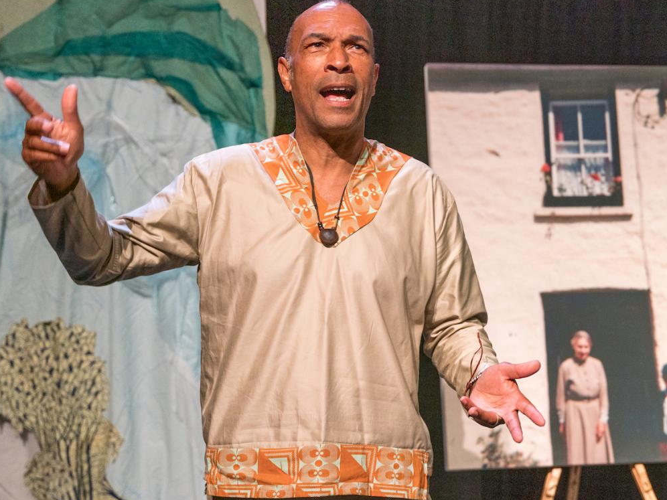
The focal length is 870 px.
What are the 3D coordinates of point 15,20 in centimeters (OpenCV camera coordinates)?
(-109, -79, 303)

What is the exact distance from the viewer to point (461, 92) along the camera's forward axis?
3.13m

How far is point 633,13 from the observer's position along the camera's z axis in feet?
10.8

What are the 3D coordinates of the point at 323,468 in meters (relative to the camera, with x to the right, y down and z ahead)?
(-0.02, 0.37, 1.47)

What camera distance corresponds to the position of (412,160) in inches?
70.7

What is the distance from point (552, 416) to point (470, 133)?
104 centimetres

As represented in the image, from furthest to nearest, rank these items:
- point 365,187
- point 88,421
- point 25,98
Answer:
point 88,421
point 365,187
point 25,98

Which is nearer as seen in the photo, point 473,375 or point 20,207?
point 473,375

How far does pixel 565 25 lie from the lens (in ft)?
10.7

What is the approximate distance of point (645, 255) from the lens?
3102mm

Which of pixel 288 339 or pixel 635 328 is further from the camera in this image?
pixel 635 328

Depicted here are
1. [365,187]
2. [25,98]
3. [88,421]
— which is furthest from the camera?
[88,421]

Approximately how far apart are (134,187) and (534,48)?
5.09 feet

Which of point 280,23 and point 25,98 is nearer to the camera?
point 25,98

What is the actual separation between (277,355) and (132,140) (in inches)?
68.2

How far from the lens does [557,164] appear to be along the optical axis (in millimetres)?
3140

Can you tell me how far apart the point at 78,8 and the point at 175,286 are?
1.03m

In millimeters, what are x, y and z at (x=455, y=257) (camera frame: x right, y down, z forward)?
(241, 15, 1716)

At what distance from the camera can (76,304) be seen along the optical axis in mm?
2998

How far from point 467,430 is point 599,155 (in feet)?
3.65

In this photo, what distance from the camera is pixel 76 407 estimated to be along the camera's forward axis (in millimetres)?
2909

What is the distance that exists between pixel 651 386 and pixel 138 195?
76.0 inches

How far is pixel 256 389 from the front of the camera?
59.8 inches
